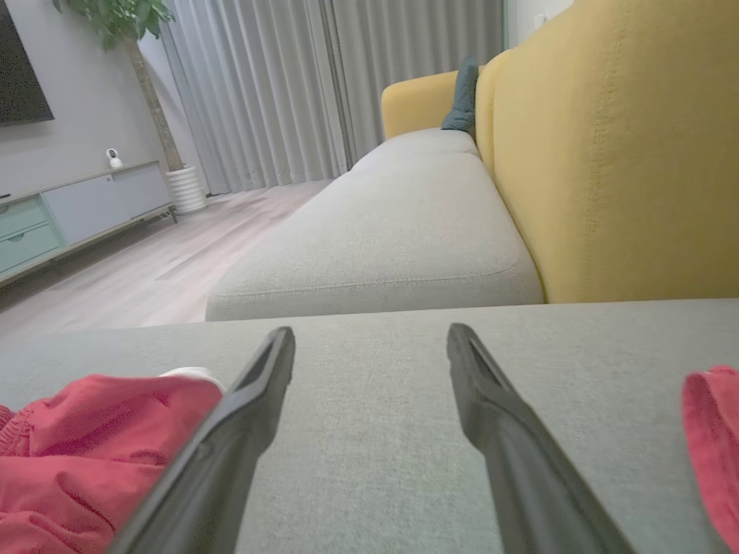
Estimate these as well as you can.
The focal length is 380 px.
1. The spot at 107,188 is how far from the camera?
250.1 centimetres
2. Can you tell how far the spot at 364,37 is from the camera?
335.7 centimetres
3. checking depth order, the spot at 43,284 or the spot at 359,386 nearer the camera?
the spot at 359,386
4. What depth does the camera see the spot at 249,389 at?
8.2 centimetres
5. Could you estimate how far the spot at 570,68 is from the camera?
44.9 centimetres
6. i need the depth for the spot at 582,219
45.6 centimetres
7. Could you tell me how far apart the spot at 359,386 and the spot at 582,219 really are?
34.8 centimetres
